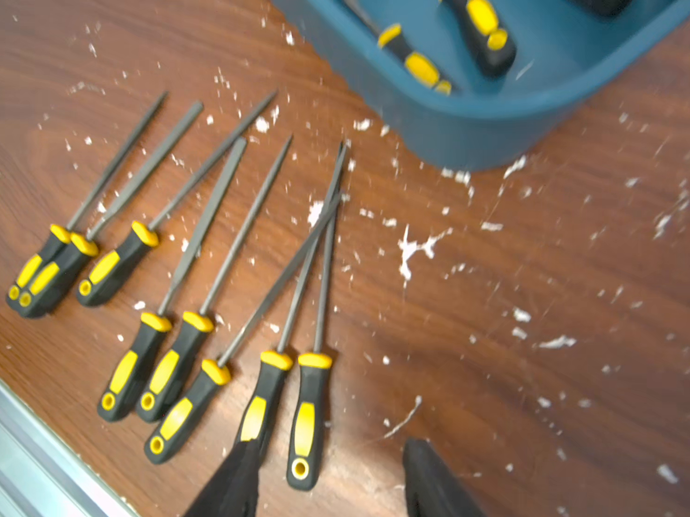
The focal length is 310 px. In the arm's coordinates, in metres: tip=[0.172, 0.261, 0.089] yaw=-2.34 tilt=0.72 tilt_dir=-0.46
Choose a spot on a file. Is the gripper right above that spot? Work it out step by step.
File: pixel (306, 421)
Where the gripper would land: (357, 416)
Error right in the picture ≈ -0.023 m
Error up in the picture ≈ 0.000 m
Picture right, in the arm's axes = (cos(yaw), sin(yaw)) = (cos(-2.34), sin(-2.34)) = (-0.696, -0.718)
Picture up, in the arm's axes = (-sin(yaw), cos(yaw)) = (0.718, -0.696)
Move = error right * picture right + error up * picture up = -0.023 * (-0.696, -0.718) + 0.000 * (0.718, -0.696) = (0.016, 0.017) m
New position = tip + move = (0.172, 0.261) + (0.016, 0.017) = (0.188, 0.278) m
Distance to move = sqrt(0.016^2 + 0.017^2) = 0.023 m
Lined up (within 0.02 m)? 0.023 >= 0.02, so no
